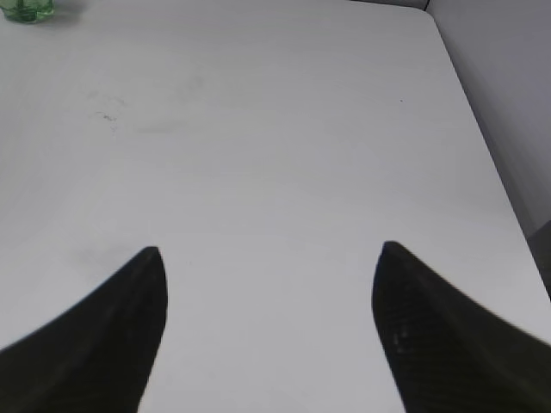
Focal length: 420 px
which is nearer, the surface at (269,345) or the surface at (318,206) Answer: The surface at (269,345)
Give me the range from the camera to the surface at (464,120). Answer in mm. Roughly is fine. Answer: 487 mm
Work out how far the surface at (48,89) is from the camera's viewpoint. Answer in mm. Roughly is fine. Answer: 438 mm
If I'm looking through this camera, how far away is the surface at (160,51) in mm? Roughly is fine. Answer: 499 mm
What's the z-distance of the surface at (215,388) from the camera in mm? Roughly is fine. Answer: 285 mm
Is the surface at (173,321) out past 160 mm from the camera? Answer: Yes
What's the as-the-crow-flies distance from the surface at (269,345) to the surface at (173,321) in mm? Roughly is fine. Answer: 72 mm
